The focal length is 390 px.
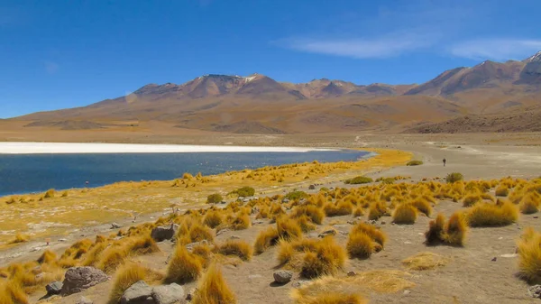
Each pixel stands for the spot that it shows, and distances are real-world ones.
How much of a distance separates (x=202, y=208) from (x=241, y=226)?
645 cm

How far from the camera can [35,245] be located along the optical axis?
11953mm

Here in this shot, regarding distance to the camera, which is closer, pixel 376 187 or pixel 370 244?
pixel 370 244

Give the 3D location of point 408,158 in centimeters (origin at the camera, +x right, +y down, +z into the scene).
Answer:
(1605, 74, 4572)

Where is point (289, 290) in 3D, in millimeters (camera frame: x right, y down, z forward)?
(266, 1894, 5379)

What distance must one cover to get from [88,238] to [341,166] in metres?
26.2

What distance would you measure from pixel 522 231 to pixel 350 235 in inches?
140

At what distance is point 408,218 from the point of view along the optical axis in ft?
31.2

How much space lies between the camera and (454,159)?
40188 millimetres

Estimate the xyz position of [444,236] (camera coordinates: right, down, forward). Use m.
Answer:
(3.16, 1.53, 7.09)

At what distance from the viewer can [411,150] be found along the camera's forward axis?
63.2 m

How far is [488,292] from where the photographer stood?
4801 millimetres

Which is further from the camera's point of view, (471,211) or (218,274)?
(471,211)

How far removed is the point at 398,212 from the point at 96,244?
24.6 ft

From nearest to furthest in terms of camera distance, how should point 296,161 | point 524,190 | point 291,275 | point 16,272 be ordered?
point 291,275 → point 16,272 → point 524,190 → point 296,161

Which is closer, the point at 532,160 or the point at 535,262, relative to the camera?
the point at 535,262

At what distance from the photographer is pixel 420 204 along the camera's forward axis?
34.9 feet

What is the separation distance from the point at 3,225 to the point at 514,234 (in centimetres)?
1608

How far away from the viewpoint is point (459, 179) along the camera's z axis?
1955 cm

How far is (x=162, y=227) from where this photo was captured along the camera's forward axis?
33.1ft

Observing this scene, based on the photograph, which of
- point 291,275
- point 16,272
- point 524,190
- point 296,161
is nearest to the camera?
point 291,275

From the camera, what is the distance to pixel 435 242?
7219 millimetres

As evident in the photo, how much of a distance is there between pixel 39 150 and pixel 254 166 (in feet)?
142
